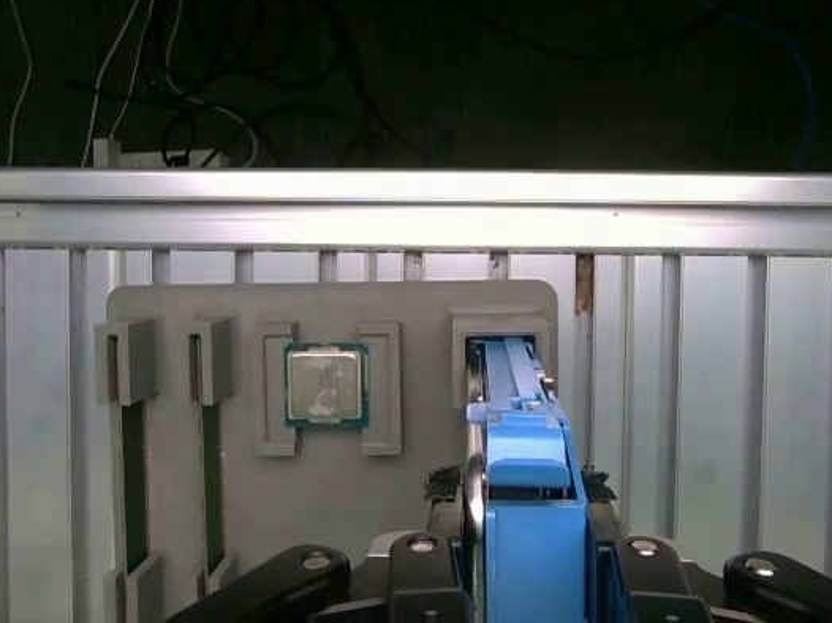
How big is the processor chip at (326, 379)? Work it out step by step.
True size ≈ 3.6 cm
Edge pixels: (326, 345), (326, 426)
Size in pixels = 426 - 345 = 81 px
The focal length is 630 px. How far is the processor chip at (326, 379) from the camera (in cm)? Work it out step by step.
Depth = focal length * true size / size in pixels = 630 * 3.6 / 81 = 28.0 cm
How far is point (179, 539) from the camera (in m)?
0.285
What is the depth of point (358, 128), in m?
1.116
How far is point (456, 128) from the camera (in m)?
1.110
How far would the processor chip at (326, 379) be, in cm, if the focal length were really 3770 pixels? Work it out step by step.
Depth = focal length * true size / size in pixels = 3770 * 3.6 / 81 = 167.6 cm
